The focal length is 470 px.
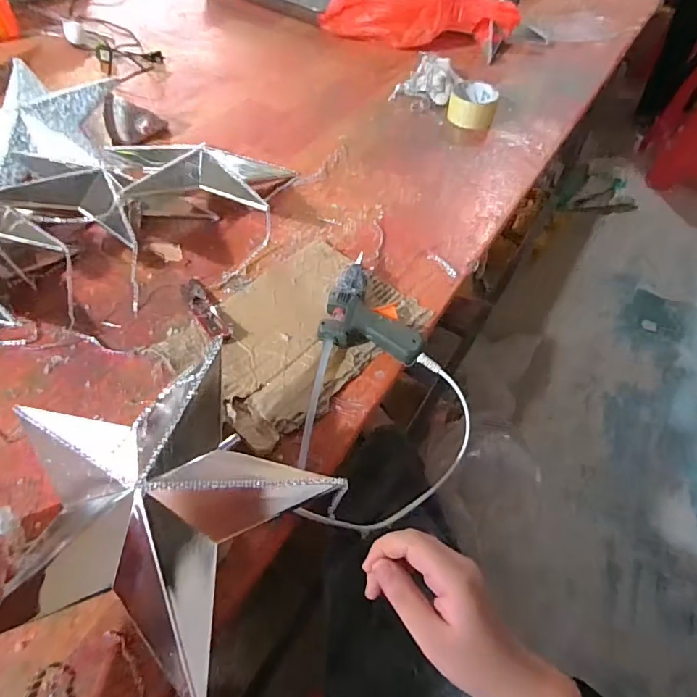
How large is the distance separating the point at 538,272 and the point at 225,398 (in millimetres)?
1403

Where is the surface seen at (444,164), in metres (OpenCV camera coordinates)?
(0.153, -0.293, 0.745)

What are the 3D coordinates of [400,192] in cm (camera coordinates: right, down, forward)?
(7.7, -23.3, 69.8)

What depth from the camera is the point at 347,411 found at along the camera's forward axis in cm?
47.0

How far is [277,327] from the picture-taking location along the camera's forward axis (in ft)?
1.74

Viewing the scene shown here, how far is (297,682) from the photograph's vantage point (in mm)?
983

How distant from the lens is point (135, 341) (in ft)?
1.72

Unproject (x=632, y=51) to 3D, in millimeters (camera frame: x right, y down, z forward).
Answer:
(1216, -1272, 2004)

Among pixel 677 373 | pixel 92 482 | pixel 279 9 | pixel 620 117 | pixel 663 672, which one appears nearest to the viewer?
pixel 92 482

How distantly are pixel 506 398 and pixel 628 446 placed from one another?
40.9cm

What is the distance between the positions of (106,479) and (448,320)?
123.4cm

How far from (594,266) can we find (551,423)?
0.70 m

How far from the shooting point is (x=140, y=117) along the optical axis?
739 millimetres

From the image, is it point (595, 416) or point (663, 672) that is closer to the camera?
point (663, 672)

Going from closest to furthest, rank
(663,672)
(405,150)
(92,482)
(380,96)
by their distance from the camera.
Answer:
(92,482) → (405,150) → (380,96) → (663,672)

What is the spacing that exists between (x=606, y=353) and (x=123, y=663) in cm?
146.4

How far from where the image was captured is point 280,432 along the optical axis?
45.1 cm

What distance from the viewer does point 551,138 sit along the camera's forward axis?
792 millimetres

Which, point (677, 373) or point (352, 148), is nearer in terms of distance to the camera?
point (352, 148)

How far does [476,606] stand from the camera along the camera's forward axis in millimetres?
317

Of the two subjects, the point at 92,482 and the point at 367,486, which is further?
the point at 367,486

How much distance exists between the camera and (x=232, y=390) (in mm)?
474

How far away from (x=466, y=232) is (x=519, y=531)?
22.06 inches
